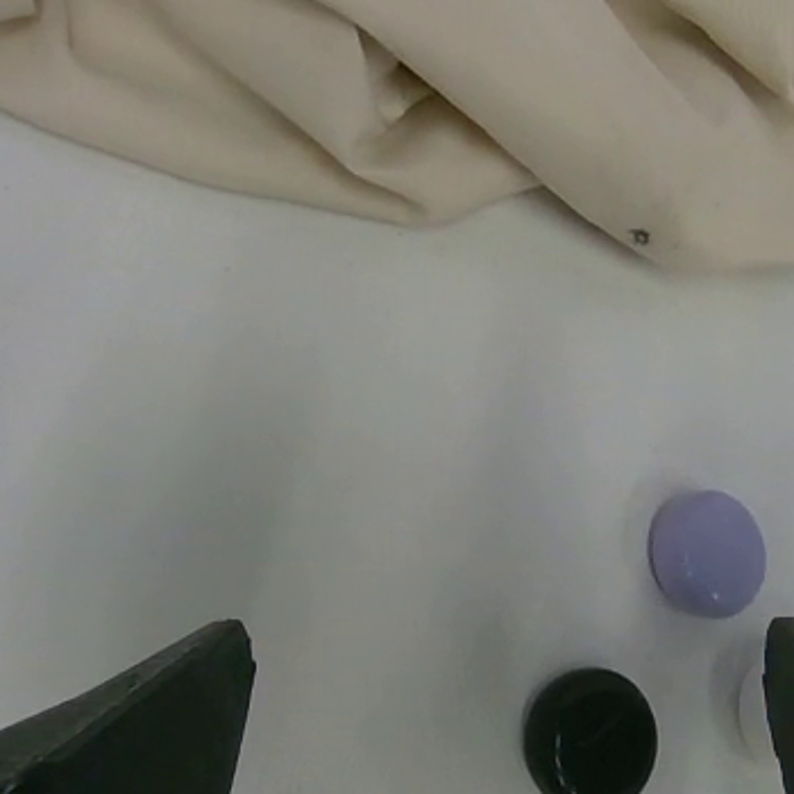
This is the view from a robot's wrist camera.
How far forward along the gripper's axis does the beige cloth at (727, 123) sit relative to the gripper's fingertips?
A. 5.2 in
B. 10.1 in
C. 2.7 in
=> B
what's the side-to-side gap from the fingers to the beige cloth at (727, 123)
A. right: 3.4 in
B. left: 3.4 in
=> A
